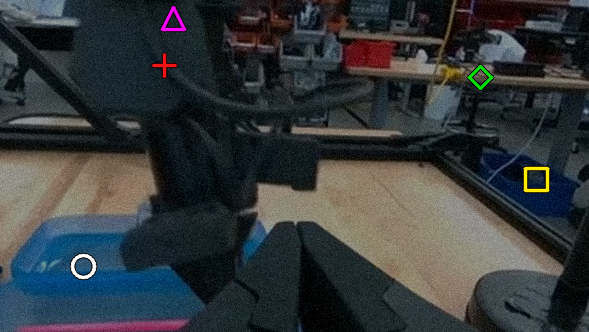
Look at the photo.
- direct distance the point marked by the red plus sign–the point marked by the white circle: 27.3cm
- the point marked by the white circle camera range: 40.0cm
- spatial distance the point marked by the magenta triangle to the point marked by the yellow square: 259.8cm
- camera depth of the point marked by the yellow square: 247.2cm
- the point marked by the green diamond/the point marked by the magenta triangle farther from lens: the point marked by the green diamond
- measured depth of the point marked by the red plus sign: 20.0cm
